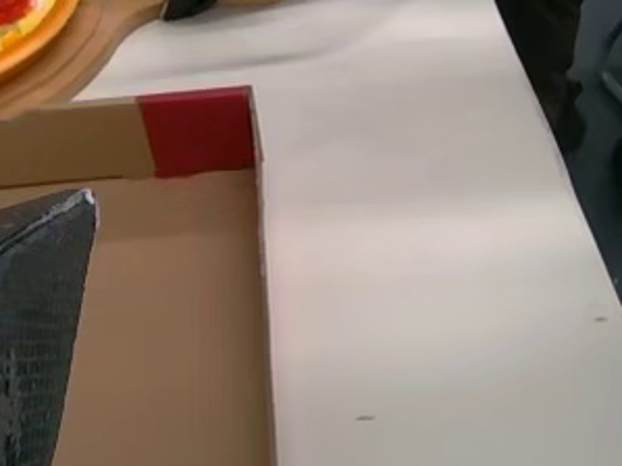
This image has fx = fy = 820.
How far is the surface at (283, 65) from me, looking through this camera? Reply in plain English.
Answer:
Approximately 41.4 cm.
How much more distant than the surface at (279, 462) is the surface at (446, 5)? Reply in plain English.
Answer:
15.5 cm more distance.
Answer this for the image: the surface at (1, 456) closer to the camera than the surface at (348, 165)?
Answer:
Yep
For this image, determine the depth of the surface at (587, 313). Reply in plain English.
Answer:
It's roughly 31.6 cm from the lens.
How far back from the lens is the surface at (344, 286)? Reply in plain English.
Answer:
Around 32.7 cm.
